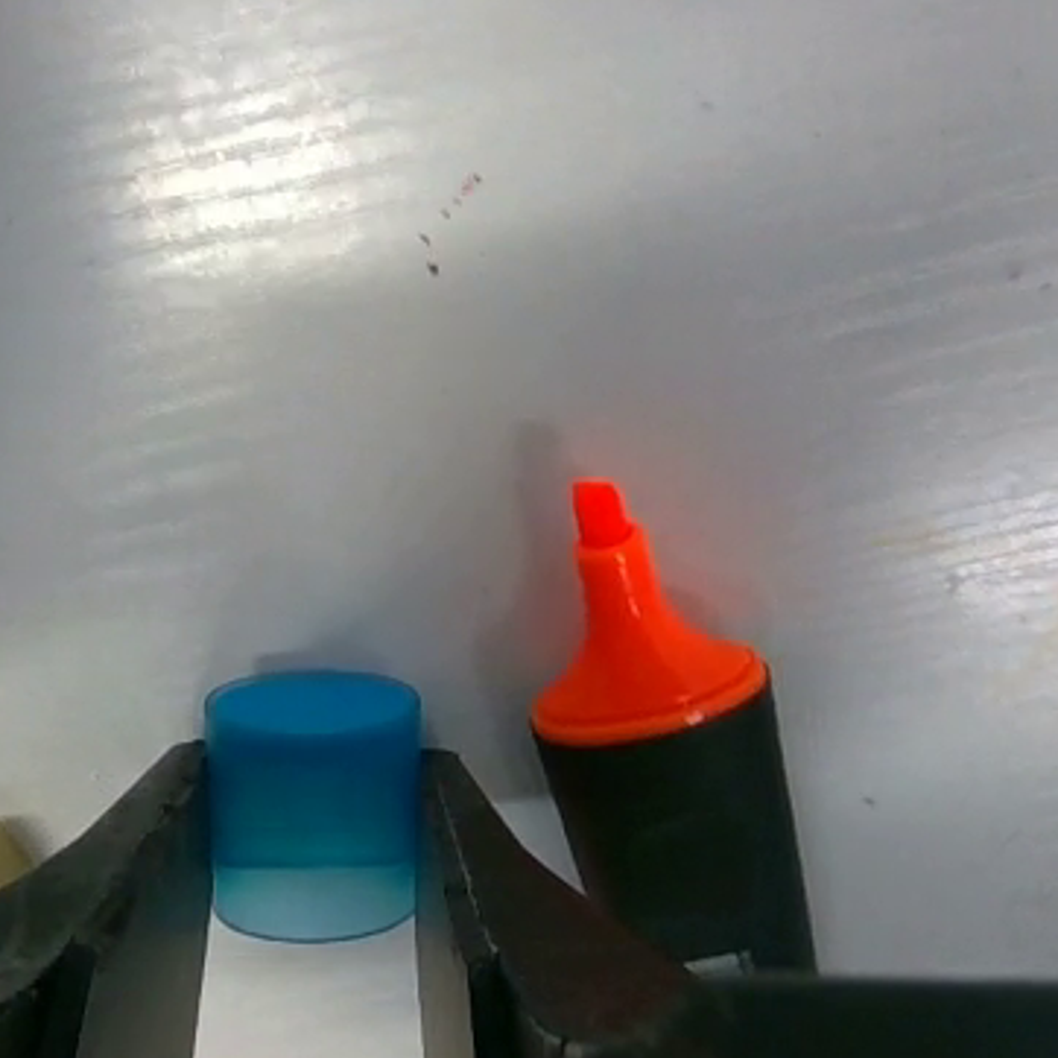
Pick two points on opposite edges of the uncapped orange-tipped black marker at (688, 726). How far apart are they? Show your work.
True size ≈ 2.7 cm
Opposite edges: (538, 751), (777, 712)
Size in pixels = √((777 − 538)² + (751 − 712)²) = 242 px
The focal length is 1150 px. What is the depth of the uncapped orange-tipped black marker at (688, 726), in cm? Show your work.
Depth = focal length × true size / size in pixels = 1150 × 2.7 / 242 = 12.8 cm
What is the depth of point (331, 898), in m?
0.142
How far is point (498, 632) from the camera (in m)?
0.140
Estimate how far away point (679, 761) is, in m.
0.128
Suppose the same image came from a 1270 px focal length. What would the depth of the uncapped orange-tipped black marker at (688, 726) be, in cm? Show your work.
Depth = focal length × true size / size in pixels = 1270 × 2.7 / 242 = 14.2 cm
